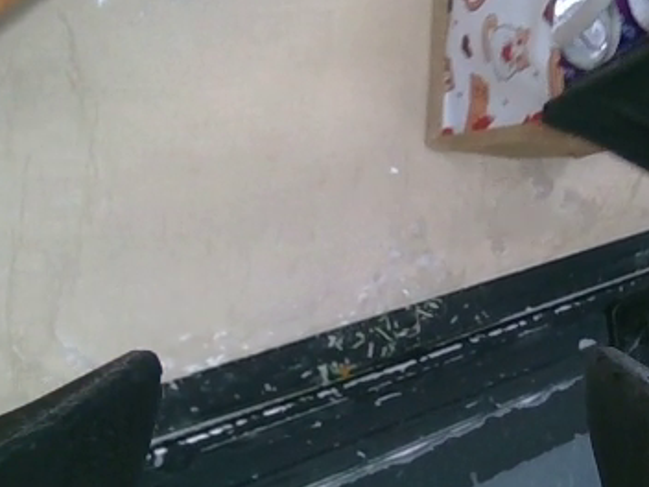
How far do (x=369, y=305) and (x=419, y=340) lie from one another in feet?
0.16

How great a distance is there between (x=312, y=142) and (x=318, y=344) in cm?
13.4

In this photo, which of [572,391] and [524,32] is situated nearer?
[524,32]

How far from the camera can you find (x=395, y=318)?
20.06 inches

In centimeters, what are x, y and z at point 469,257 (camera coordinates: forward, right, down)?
(53.2, 10.9, 1.0)

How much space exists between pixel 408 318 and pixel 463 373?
6.5 cm

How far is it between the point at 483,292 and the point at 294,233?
0.16 m

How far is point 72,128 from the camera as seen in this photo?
0.42 meters

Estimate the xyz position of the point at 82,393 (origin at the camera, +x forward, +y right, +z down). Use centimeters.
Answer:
(12.0, -3.8, 2.4)

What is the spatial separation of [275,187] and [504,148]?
0.15 m

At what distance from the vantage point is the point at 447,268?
1.721 feet

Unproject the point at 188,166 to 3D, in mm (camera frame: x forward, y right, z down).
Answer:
(444, -80, -46)

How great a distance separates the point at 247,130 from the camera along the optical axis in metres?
0.46

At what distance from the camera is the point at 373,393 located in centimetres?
50.3

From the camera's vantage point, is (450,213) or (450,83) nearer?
(450,83)

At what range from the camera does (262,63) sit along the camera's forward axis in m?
0.46

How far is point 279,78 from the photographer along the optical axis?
0.46 m

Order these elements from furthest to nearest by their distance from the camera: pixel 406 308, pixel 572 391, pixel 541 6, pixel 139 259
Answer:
1. pixel 572 391
2. pixel 406 308
3. pixel 139 259
4. pixel 541 6

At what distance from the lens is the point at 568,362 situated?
572 mm

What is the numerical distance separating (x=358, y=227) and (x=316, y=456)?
0.16 m

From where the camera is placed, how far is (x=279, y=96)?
1.522 feet

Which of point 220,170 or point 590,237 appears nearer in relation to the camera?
point 220,170

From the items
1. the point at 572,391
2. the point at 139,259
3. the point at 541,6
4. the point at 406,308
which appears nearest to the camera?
the point at 541,6
